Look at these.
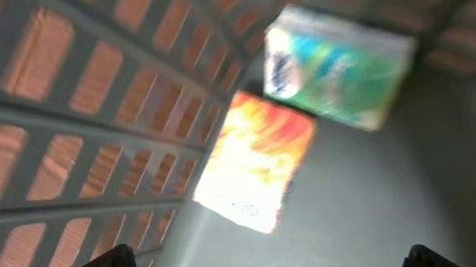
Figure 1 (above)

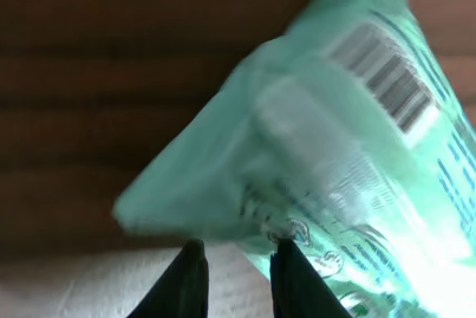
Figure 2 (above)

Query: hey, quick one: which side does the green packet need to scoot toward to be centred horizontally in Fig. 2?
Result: left
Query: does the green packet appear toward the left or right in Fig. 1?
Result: right
